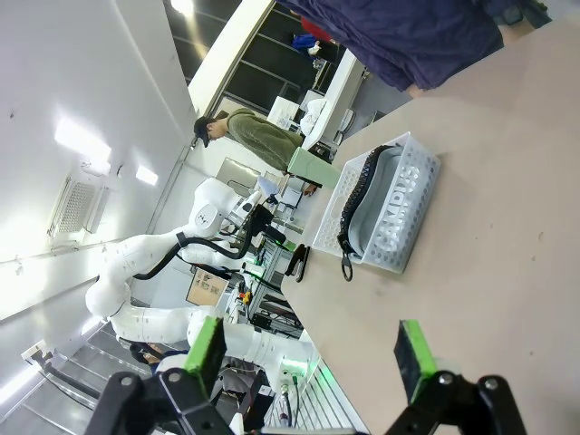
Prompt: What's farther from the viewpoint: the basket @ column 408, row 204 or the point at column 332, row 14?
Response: The point at column 332, row 14 is the farther one.

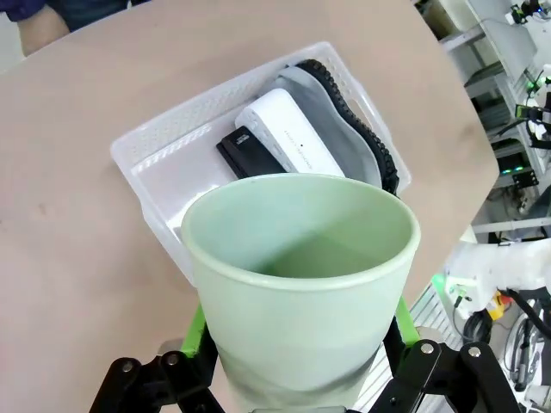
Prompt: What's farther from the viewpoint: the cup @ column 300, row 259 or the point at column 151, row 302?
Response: The point at column 151, row 302 is the farther one.

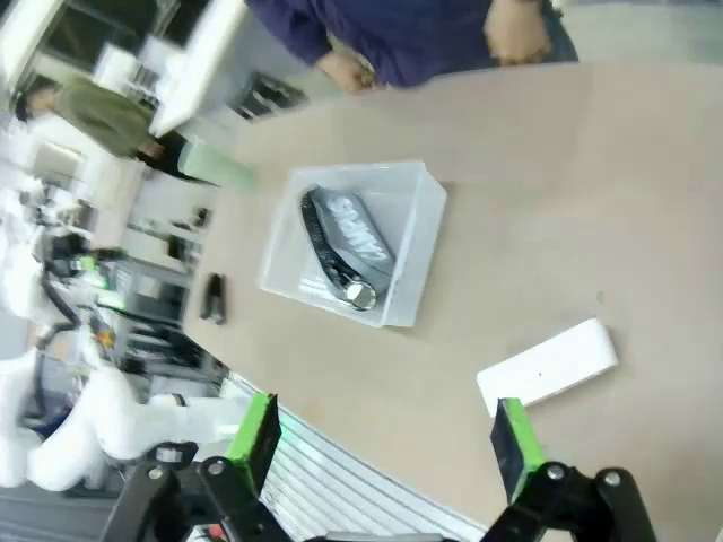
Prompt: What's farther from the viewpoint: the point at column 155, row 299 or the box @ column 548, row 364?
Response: The point at column 155, row 299 is the farther one.

